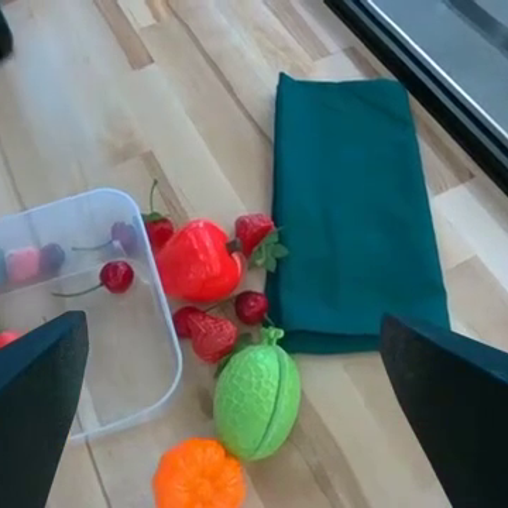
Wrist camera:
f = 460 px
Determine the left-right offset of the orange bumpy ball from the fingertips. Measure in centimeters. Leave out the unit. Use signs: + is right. -1.5
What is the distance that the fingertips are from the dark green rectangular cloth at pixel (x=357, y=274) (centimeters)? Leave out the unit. 24.0
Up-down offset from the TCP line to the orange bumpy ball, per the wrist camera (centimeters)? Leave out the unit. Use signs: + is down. 15.1
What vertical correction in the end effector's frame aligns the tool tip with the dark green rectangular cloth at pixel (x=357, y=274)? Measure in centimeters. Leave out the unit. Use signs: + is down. 7.4
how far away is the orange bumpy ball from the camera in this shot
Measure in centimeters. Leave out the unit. 25.4
